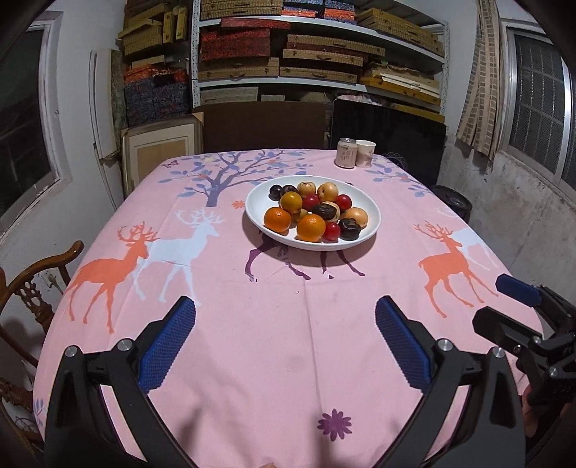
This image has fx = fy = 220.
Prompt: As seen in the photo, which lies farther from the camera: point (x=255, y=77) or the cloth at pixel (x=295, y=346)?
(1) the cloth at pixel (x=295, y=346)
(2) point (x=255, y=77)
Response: 2

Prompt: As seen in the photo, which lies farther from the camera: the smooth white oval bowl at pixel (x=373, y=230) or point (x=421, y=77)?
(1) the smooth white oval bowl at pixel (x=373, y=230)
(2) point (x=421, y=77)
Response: 2

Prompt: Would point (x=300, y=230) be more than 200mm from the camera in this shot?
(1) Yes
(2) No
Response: 1

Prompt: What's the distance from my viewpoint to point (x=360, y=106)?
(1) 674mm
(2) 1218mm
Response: 2

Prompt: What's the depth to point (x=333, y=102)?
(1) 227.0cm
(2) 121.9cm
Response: 2

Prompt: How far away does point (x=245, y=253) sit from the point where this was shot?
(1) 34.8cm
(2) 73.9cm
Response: 1

